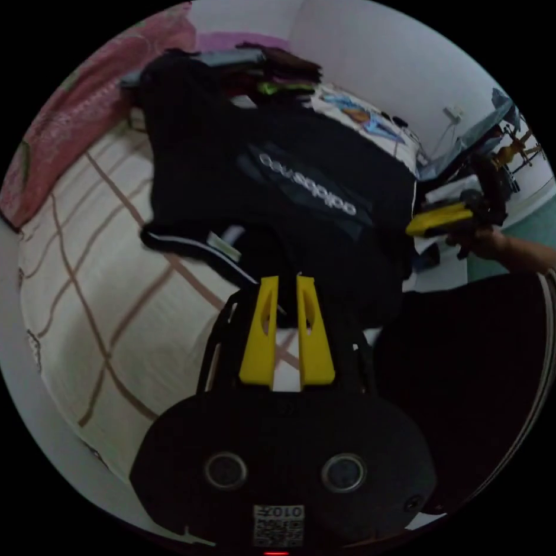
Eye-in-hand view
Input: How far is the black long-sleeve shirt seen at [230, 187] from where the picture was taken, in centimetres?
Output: I'd say 30.5 centimetres.
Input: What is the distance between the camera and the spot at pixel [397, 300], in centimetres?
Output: Estimated at 30.5 centimetres.
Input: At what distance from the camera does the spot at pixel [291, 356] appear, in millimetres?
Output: Depth: 263 millimetres.
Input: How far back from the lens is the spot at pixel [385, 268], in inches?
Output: The camera is 12.5 inches from the spot at pixel [385, 268].
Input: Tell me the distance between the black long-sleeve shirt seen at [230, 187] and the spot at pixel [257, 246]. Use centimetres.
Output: About 14.8 centimetres apart.
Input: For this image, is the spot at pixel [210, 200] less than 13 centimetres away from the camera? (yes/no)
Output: no
